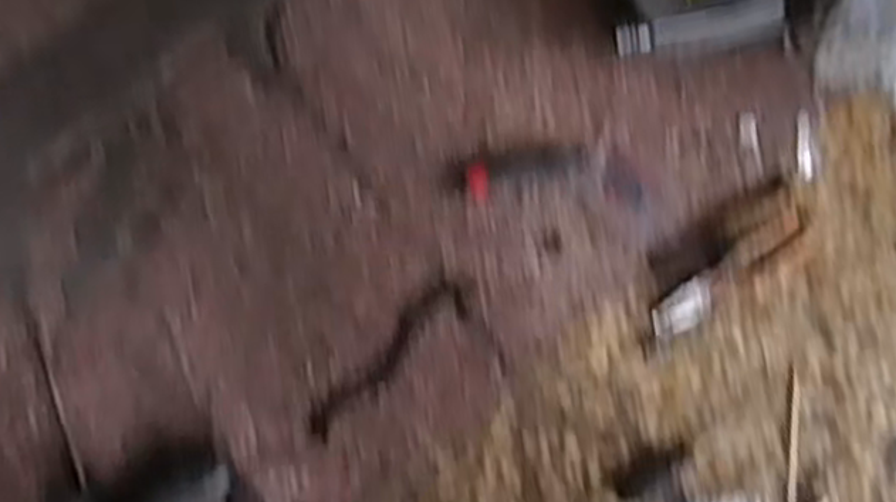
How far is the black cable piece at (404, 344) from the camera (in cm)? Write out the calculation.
Edges: (306, 414), (482, 307)
True size ≈ 22.8 cm
Apparent size = √((482 - 306)² + (414 - 307)²) = 206 px
Focal length ≈ 1040 px
Distance from the camera = focal length × true size / apparent size = 1040 × 22.8 / 206 = 115.1 cm
